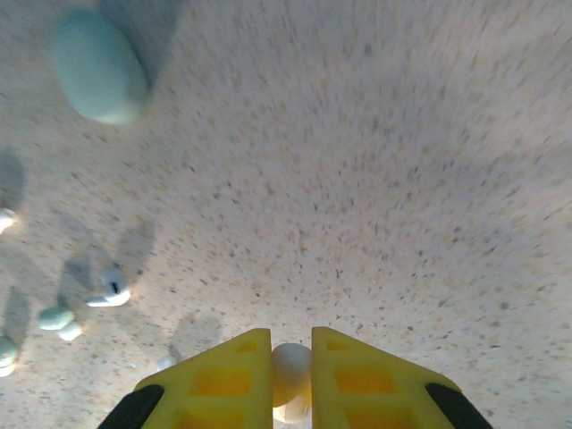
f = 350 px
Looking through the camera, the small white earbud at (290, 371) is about 8.1 centimeters away.
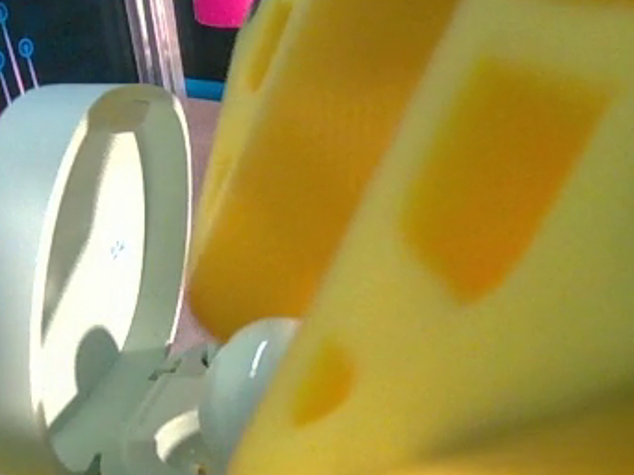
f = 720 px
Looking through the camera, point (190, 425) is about 7.4 centimeters away.
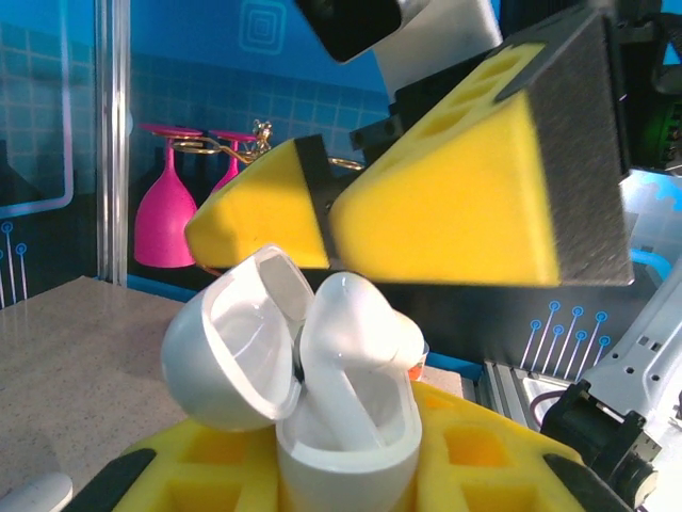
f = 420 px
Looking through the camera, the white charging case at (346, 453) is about 5.3 centimeters away.
